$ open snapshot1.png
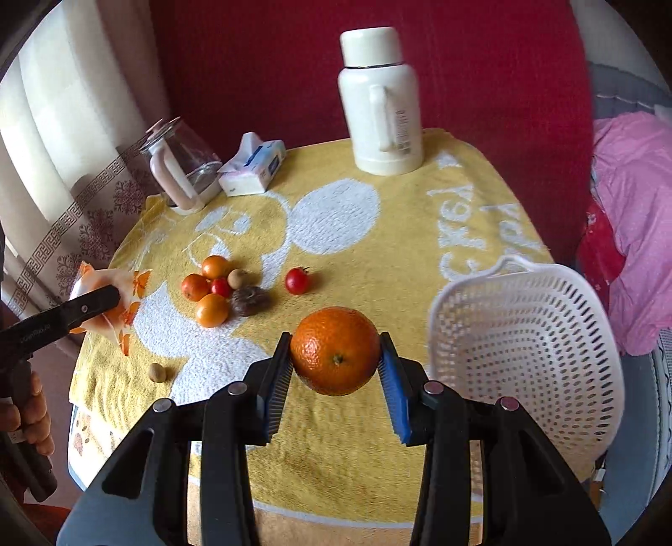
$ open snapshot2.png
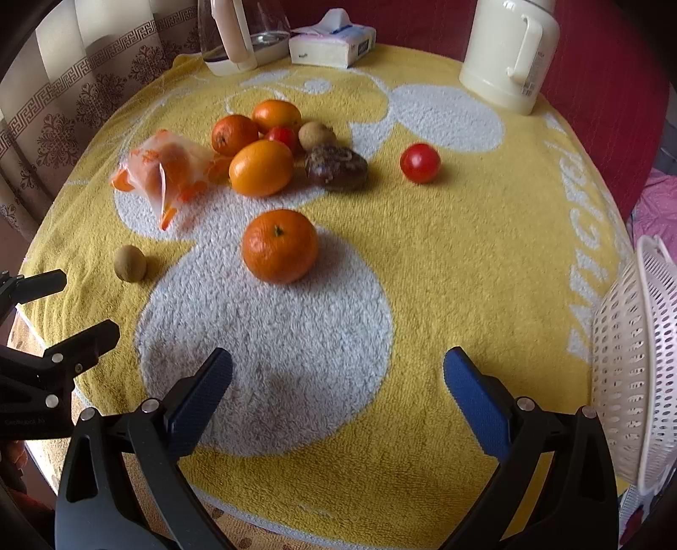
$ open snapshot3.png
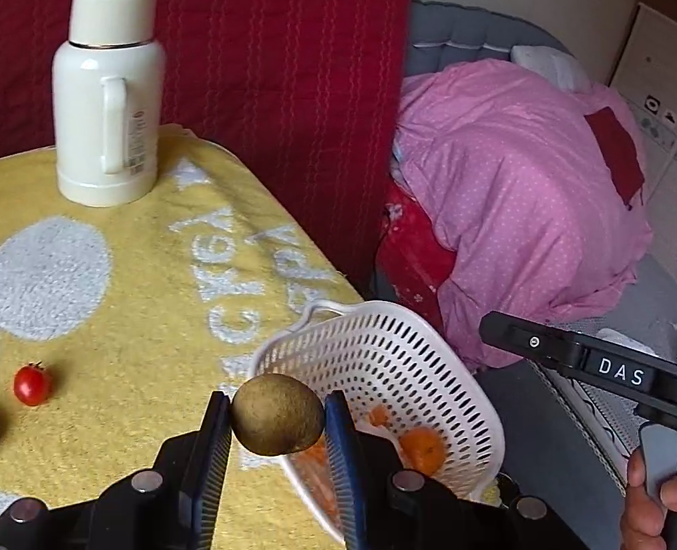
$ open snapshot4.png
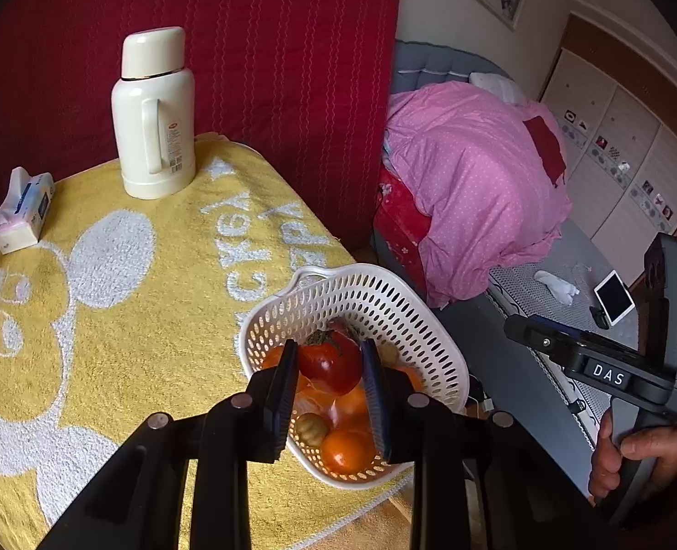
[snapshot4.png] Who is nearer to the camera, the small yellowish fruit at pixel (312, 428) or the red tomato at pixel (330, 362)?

The red tomato

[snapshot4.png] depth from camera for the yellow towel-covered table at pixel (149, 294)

About 0.257 meters

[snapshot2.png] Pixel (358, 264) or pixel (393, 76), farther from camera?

Pixel (393, 76)

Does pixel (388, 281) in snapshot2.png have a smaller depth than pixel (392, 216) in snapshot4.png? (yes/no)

Yes

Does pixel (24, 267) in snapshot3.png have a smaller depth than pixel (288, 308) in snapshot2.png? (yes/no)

No

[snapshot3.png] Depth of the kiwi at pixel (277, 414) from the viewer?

About 0.114 meters

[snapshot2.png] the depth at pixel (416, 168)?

About 0.162 meters

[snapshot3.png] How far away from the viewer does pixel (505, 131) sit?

About 1.134 meters

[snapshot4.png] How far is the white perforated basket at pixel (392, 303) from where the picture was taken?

About 0.276 meters

